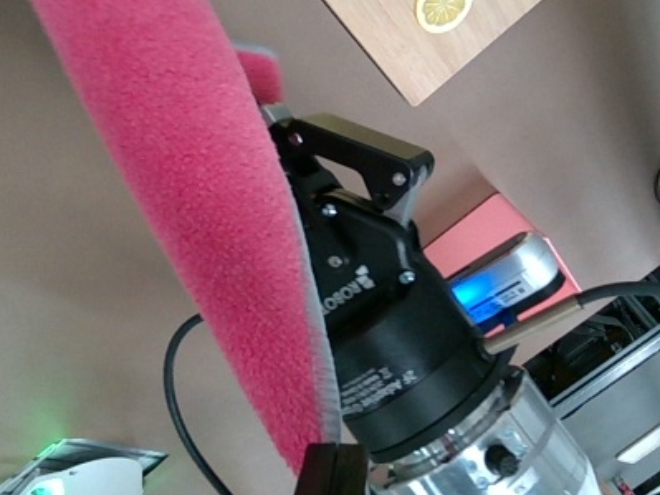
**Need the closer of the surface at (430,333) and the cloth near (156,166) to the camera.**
The cloth near (156,166)

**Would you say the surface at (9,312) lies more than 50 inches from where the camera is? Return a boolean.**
False

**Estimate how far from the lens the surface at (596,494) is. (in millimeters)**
269 millimeters

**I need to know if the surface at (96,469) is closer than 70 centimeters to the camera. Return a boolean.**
False

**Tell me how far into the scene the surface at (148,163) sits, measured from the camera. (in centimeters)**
20.2 centimeters

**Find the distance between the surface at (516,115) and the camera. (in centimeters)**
77.1 centimeters

